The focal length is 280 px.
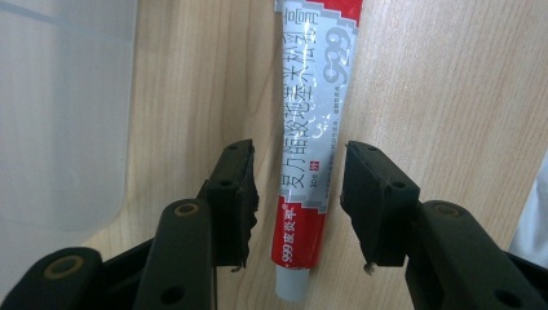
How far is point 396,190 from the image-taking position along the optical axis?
7.1 cm

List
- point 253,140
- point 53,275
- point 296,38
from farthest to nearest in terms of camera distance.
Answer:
point 253,140 → point 296,38 → point 53,275

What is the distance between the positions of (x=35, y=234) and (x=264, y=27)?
0.503 ft

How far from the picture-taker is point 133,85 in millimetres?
123

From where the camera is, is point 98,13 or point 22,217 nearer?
point 98,13

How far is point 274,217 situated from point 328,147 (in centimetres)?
4.5

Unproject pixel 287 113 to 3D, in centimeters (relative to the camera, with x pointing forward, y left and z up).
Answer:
(10.6, -0.5, 1.6)

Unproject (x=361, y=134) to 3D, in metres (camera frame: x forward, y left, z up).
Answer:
(0.122, -0.038, 0.009)

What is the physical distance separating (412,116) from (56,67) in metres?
0.16

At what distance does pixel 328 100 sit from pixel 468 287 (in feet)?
0.25

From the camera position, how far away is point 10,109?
129mm

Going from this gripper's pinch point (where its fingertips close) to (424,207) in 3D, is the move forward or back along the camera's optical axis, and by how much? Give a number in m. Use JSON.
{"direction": "back", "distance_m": 0.043}

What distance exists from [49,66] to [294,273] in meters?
0.14

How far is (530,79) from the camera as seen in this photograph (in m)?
0.11

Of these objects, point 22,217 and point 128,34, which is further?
point 22,217

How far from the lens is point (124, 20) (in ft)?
0.38

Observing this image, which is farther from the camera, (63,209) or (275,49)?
(63,209)

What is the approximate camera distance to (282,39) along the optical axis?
4.53 inches

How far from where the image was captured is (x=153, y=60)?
120mm

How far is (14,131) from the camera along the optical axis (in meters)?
0.13

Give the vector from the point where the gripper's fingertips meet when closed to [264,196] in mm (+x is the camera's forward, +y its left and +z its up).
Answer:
(17, 14, -12)

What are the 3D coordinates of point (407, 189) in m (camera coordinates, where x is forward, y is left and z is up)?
(0.071, -0.034, -0.009)

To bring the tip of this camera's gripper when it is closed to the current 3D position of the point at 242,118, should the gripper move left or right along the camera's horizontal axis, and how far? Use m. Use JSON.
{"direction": "left", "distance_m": 0.024}

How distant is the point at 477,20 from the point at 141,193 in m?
0.16

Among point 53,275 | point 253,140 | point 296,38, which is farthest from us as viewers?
point 253,140

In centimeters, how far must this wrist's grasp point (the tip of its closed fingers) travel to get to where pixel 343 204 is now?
2.2

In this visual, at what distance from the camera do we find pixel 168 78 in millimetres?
121
